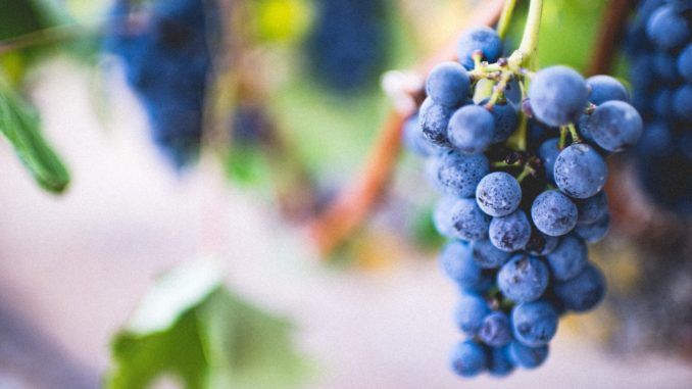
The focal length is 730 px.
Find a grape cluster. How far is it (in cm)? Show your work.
Location: (516, 193)
Edges: (498, 37), (510, 371)
Apparent size = √((510 − 498)² + (371 − 37)²) = 334 px
True size ≈ 9.7 cm
Distance from the camera = focal length × true size / apparent size = 730 × 9.7 / 334 = 21.2 cm
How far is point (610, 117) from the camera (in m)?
0.190
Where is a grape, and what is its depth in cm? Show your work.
Location: (557, 95)
Edges: (555, 66), (560, 125)
Apparent size = √((560 − 555)² + (125 − 66)²) = 59 px
True size ≈ 1.4 cm
Distance from the camera = focal length × true size / apparent size = 730 × 1.4 / 59 = 17.3 cm
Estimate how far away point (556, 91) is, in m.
0.179
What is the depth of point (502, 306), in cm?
24.1
